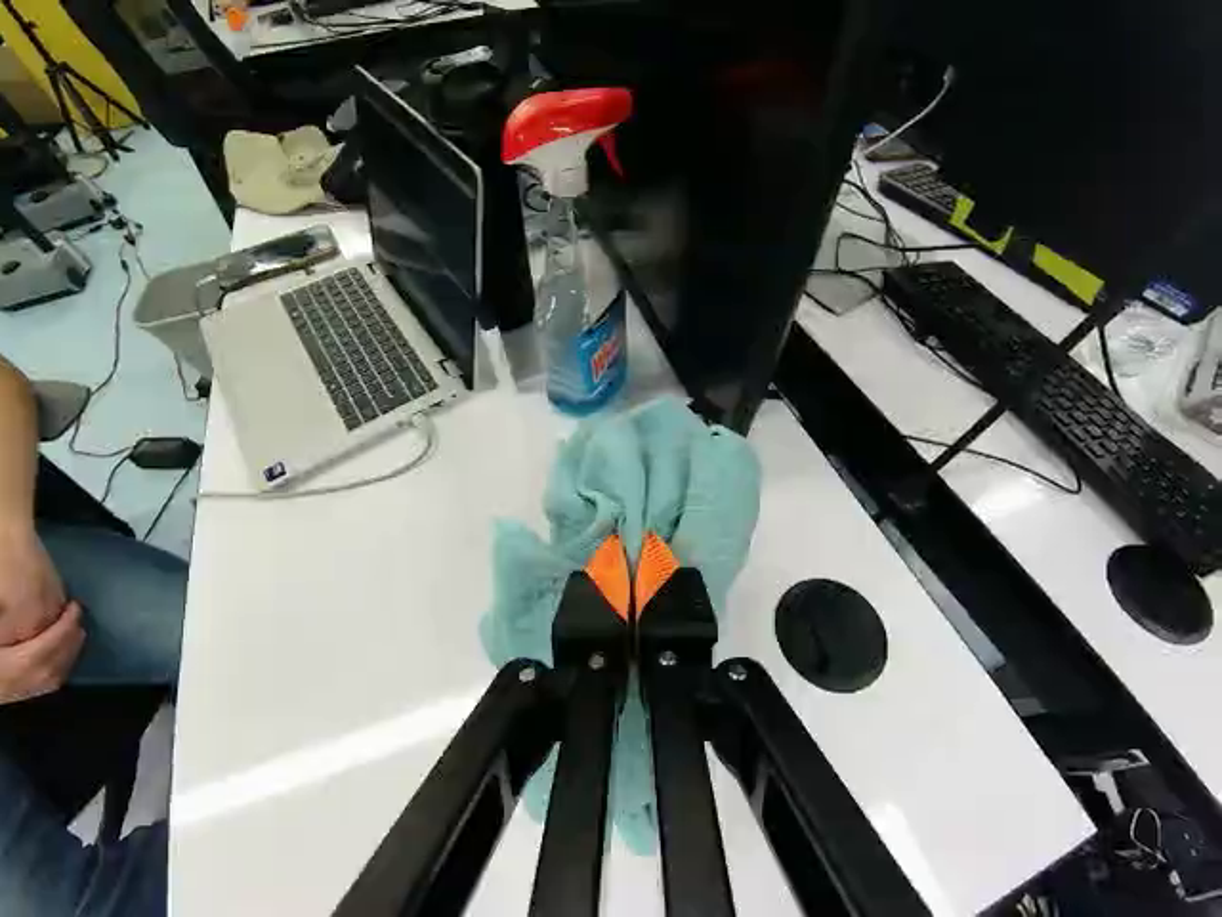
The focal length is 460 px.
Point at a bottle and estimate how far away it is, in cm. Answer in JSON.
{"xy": [554, 128], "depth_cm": 29.9}
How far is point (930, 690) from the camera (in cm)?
35.3
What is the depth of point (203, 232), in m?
2.075
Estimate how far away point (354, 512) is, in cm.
43.6
